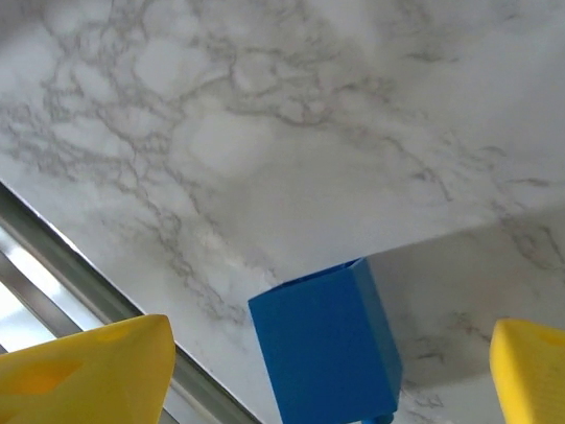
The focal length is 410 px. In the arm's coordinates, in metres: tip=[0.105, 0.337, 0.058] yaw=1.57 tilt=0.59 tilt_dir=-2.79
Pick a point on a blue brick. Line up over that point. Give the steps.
Blue brick: pixel (325, 346)
Where the gripper would land: (345, 325)
Offset right in the picture ≈ -0.005 m
Offset up in the picture ≈ -0.005 m
Picture right, in the arm's axes = (cos(yaw), sin(yaw)) = (cos(1.57), sin(1.57)) = (0.001, 1.000)
Picture up, in the arm's axes = (-sin(yaw), cos(yaw)) = (-1.000, 0.001)
Move = offset right · picture right + offset up · picture up = -0.005 · (0.001, 1.000) + (-0.005) · (-1.000, 0.001) = (0.005, -0.005) m
Target = tip + move = (0.105, 0.337) + (0.005, -0.005) = (0.110, 0.332) m
Distance to move = √(0.005² + (-0.005)²) = 0.007 m
Lined up already (within 0.02 m)? 0.007 < 0.02, so yes
